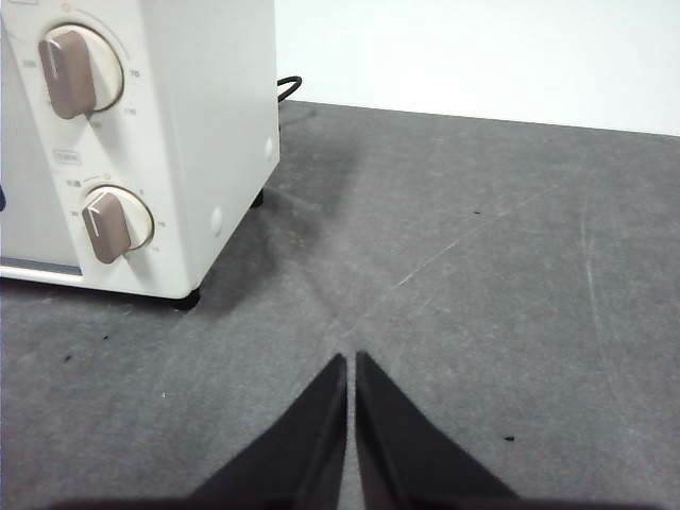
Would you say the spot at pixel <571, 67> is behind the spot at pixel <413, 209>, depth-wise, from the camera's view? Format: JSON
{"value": true}
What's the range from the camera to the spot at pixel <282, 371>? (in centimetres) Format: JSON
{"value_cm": 27.0}
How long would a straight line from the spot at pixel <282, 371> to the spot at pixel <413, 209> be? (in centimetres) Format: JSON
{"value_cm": 22.1}
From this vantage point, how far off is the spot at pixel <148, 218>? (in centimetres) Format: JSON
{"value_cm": 24.4}
